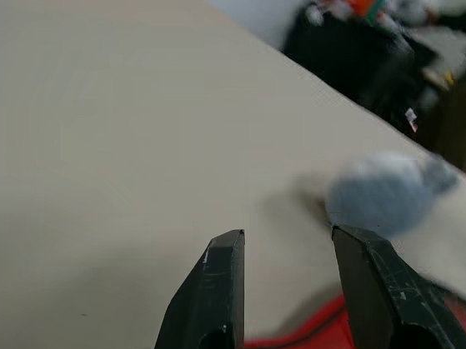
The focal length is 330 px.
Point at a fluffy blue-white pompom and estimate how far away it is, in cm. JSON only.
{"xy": [389, 191], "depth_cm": 24.1}
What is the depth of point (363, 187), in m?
0.249
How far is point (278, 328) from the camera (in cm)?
18.0
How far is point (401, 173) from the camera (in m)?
0.242
